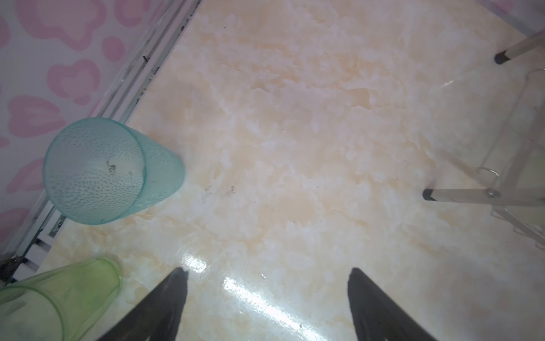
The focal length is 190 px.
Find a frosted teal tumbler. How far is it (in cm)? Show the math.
Position in the image: (110, 172)
Edges: (91, 118), (128, 214)
Size in the image = √((128 - 91)² + (214 - 118)²) = 103 px
Physical size ≈ 7.7 cm
Depth = focal length · physical size / size in the image = 190 · 7.7 / 103 = 14.2 cm
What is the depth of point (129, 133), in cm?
15.2
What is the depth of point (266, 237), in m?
0.266
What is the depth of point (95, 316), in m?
0.207
